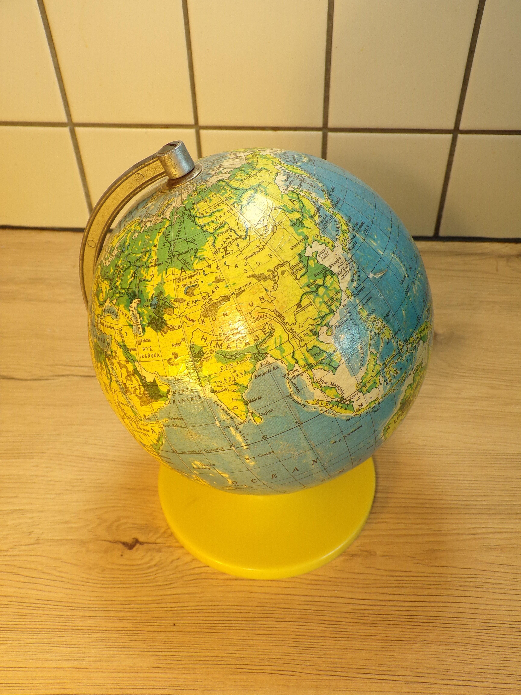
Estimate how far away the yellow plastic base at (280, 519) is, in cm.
38.2
